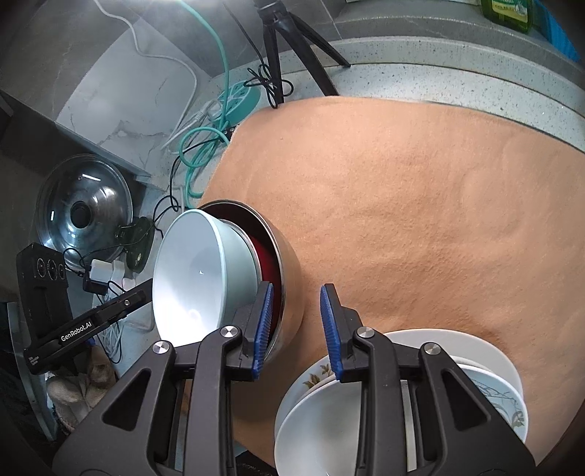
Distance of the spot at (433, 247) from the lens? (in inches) 5.8 inches
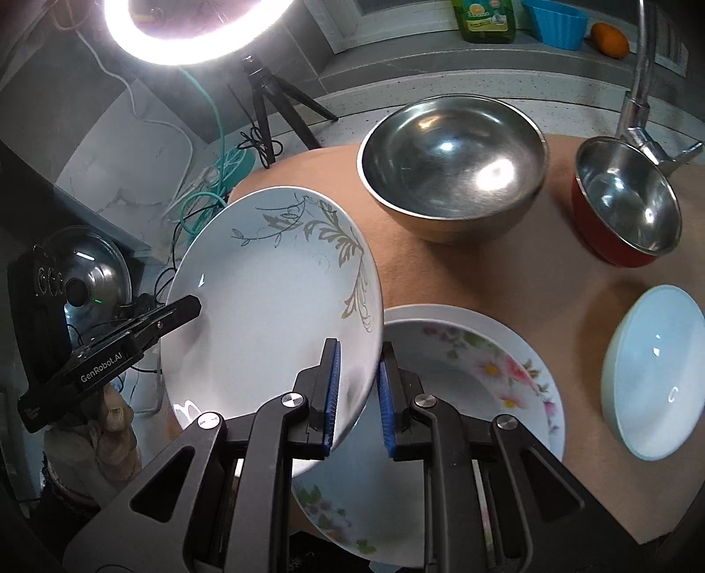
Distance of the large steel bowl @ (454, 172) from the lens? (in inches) 8.2 inches
